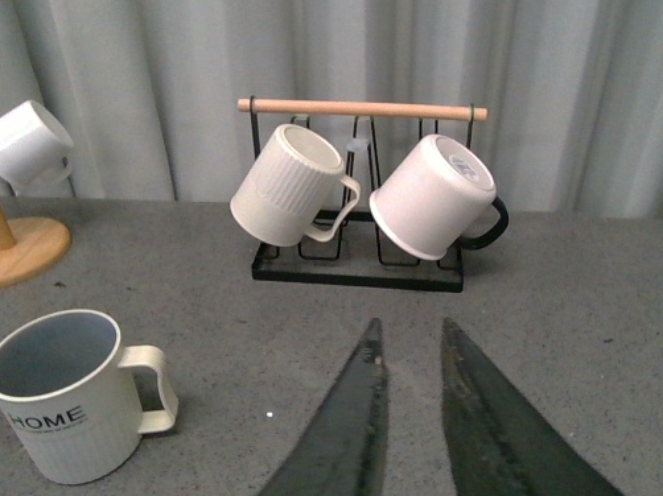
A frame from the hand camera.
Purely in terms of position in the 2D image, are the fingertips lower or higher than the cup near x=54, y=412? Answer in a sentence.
The fingertips are higher in the 2D image.
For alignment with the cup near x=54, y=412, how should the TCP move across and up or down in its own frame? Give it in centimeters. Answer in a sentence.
The in-plane displacement from the gripper axis to the cup near x=54, y=412 amounts to 19.4 cm left and 19.8 cm down.
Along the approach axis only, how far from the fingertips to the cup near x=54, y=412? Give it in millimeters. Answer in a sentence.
To be level with the cup near x=54, y=412, the gripper must still advance 141 mm.
